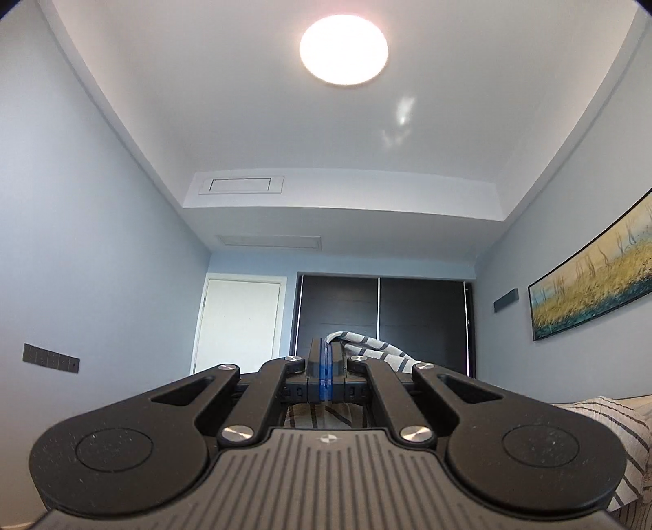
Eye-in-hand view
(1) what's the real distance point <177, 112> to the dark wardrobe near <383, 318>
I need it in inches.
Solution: ~97.4 in
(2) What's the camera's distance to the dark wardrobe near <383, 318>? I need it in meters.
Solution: ~2.839 m
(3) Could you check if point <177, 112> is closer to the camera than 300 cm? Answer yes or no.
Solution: yes
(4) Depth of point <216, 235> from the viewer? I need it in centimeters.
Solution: ~262.3 cm
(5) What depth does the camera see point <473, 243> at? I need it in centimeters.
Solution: ~246.5 cm
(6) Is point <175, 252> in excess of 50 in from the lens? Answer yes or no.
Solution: yes
